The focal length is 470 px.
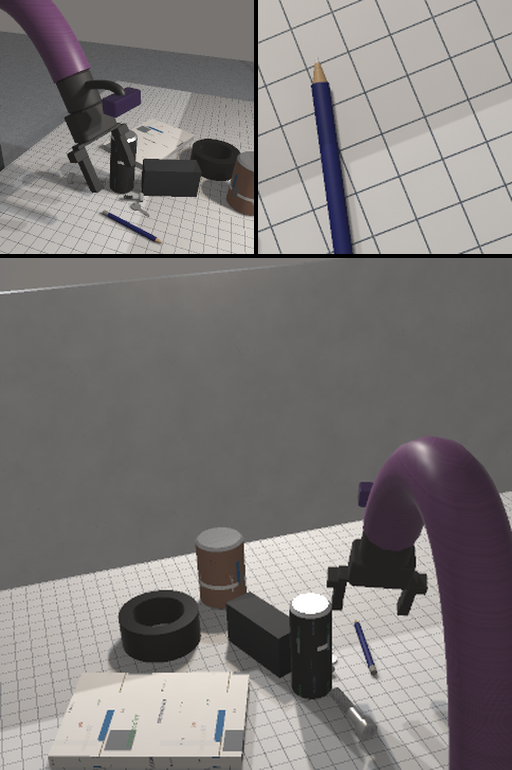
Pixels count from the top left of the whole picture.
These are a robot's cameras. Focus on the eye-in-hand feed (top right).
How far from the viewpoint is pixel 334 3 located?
25.2 cm

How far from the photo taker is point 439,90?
0.801 feet

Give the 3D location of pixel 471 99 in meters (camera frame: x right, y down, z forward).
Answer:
(0.042, -0.013, 0.244)

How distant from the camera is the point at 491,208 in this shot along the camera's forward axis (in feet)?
0.764

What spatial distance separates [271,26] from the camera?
0.248 metres

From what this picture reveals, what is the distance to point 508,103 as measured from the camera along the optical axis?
24.4cm

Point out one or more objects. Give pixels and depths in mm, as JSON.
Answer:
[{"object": "pen", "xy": [334, 194], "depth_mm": 222}]

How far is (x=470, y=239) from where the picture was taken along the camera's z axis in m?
0.229

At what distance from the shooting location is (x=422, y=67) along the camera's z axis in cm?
24.6

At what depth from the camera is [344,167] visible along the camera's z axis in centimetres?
23.4
